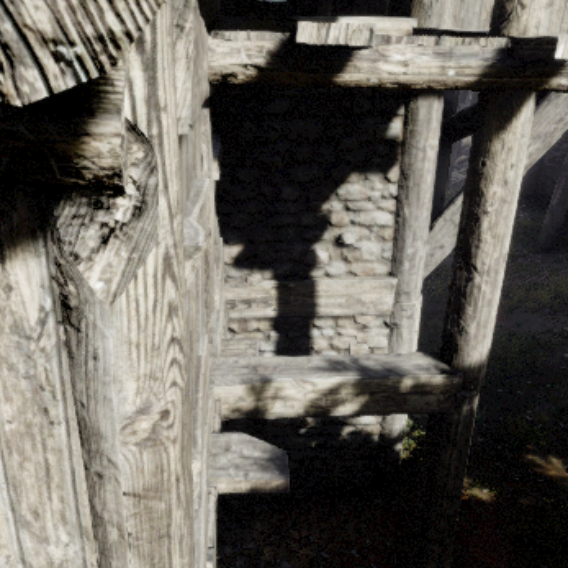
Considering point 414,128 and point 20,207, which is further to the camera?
point 414,128

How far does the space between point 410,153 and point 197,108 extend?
451 centimetres

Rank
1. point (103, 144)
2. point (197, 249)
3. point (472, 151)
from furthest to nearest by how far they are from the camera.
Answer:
point (472, 151) → point (197, 249) → point (103, 144)

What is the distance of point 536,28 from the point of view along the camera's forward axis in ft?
12.5

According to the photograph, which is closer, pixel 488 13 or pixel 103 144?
pixel 103 144

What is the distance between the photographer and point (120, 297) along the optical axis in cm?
158

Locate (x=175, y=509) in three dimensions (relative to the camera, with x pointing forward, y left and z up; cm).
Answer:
(200, 43, -89)

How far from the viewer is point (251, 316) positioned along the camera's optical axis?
6772 mm

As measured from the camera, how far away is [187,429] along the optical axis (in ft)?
6.48

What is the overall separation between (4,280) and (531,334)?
10.4 metres

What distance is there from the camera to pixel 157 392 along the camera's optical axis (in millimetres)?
1751

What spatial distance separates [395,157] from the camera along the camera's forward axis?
20.7ft

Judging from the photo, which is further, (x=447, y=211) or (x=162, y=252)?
(x=447, y=211)

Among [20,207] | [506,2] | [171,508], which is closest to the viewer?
[20,207]

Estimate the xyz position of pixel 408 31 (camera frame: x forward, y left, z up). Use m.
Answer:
(5.78, -1.31, 2.66)

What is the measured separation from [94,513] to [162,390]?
2.00ft

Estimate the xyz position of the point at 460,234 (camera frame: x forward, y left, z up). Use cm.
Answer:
(453, -149, 40)

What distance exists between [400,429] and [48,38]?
300 inches

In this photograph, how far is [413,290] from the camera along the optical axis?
22.6 feet

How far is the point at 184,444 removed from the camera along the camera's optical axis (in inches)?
77.6

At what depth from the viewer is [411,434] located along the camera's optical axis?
884 centimetres

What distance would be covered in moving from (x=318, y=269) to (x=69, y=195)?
5312 millimetres

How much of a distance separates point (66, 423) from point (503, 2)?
3949 millimetres
